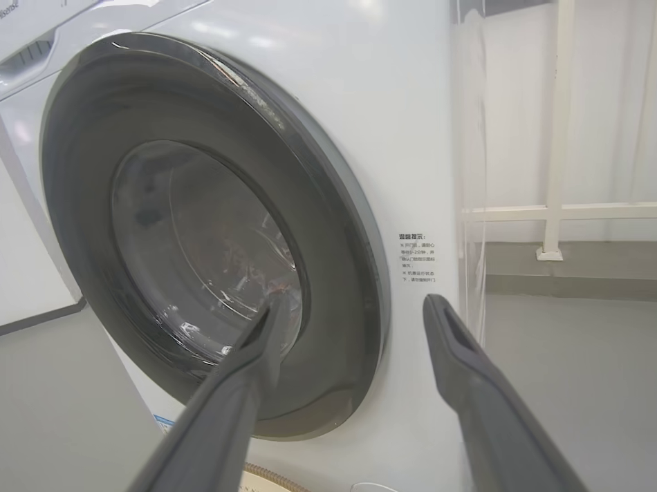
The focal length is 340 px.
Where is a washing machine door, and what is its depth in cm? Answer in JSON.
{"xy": [347, 290], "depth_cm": 28.9}
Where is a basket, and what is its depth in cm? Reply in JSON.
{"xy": [270, 477], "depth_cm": 46.6}
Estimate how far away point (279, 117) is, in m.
0.249
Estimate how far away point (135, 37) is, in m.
0.281
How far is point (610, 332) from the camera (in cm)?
81.2
